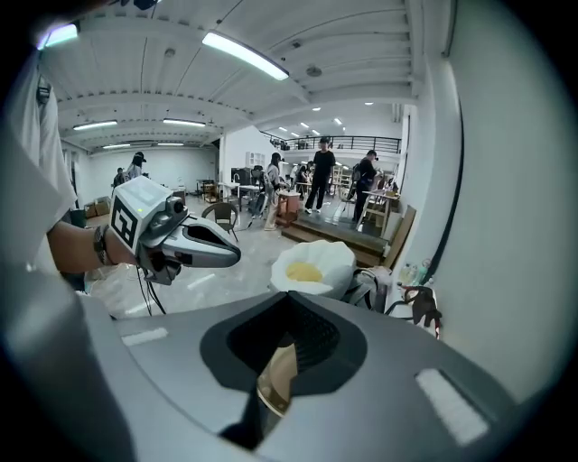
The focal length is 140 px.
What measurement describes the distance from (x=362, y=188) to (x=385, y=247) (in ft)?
4.814

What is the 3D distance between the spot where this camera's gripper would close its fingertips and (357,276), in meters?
1.249

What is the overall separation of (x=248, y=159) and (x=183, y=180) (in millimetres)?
3128

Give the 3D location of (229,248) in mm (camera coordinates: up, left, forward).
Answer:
(-36, 92, 197)

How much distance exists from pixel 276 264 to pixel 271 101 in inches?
137.79

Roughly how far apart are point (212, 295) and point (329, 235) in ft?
6.526

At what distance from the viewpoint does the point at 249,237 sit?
250.7 centimetres

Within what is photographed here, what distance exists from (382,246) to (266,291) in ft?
6.560

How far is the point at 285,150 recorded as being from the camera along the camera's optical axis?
535.1 centimetres

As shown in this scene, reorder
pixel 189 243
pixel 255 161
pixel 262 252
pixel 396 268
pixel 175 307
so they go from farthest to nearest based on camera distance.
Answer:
pixel 255 161, pixel 262 252, pixel 396 268, pixel 175 307, pixel 189 243

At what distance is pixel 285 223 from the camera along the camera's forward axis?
9.766 feet

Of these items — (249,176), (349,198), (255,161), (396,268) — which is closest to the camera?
(396,268)

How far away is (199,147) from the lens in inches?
197.28

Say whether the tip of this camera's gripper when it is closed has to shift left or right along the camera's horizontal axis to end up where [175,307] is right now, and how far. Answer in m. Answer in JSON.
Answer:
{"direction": "left", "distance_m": 1.062}

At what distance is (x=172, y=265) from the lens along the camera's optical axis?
18.6 cm

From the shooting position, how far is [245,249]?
2107 millimetres

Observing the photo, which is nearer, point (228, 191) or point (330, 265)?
point (330, 265)

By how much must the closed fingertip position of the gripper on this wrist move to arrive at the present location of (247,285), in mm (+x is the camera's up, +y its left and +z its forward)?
(-617, 466, 1295)

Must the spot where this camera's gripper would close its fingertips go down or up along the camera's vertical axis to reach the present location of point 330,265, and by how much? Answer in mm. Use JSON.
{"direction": "down", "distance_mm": 353}

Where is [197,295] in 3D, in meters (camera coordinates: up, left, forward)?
(-0.716, 0.937, 1.141)

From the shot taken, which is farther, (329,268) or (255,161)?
(255,161)

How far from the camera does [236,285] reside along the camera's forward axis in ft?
4.528

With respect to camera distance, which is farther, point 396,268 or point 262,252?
point 262,252

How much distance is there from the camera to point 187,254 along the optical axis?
0.555 feet

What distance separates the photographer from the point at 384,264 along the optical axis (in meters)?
1.781

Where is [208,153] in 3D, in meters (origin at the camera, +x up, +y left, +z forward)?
(3.266, 3.739, 5.310)

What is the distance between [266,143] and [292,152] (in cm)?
116.1
